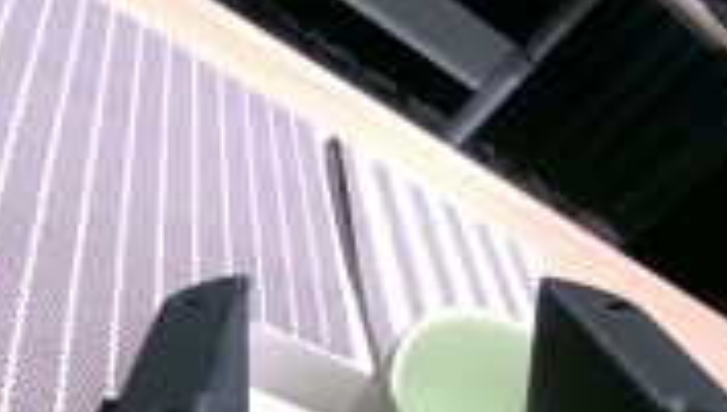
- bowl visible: Yep
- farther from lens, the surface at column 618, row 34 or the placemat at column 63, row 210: The surface at column 618, row 34
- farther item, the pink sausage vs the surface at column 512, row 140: Not in this picture
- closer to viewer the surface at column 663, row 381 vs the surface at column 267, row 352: The surface at column 663, row 381
